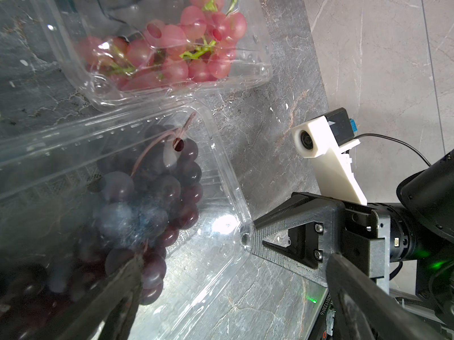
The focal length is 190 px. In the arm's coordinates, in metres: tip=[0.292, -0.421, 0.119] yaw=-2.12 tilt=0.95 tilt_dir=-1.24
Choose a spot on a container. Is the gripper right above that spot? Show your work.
Container: at (38, 199)
Going straight down, the gripper lands at: (159, 242)
Offset right in the picture ≈ -0.081 m
Offset up in the picture ≈ 0.034 m
Picture right, in the arm's axes = (cos(yaw), sin(yaw)) = (cos(-2.12), sin(-2.12)) = (-0.522, -0.853)
Picture up, in the arm's axes = (-sin(yaw), cos(yaw)) = (0.853, -0.522)
Move = offset right × picture right + offset up × picture up = -0.081 × (-0.522, -0.853) + 0.034 × (0.853, -0.522) = (0.071, 0.051) m
New position = tip + move = (0.292, -0.421) + (0.071, 0.051) = (0.363, -0.370) m
Length of the move = √(0.071² + 0.051²) = 0.087 m
Lined up (within 0.02 m)? 0.087 ≥ 0.02, so no
